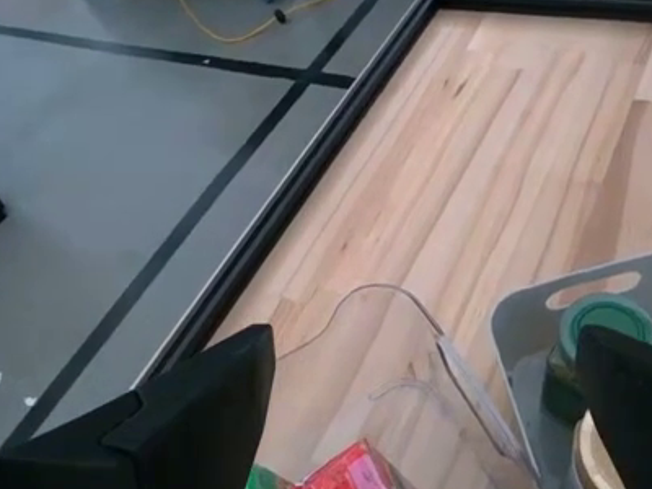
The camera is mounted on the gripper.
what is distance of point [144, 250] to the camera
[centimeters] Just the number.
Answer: 182.2
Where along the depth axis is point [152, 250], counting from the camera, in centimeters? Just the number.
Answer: 180.8
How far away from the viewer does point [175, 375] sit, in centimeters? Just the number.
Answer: 8.3
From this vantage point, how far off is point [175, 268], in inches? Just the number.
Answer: 68.0
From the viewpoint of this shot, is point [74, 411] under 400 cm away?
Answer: yes
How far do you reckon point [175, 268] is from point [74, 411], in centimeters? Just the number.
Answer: 49.3
